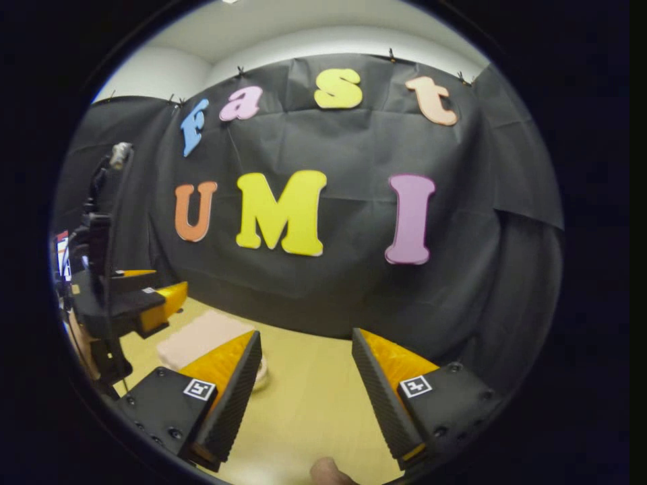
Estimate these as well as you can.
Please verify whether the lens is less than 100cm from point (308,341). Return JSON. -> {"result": true}
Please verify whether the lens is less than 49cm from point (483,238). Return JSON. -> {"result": false}
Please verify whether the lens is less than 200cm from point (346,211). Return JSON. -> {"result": true}
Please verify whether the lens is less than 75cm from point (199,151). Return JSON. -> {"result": false}
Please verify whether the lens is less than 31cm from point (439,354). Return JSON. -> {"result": false}
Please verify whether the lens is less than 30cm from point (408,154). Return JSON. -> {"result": false}
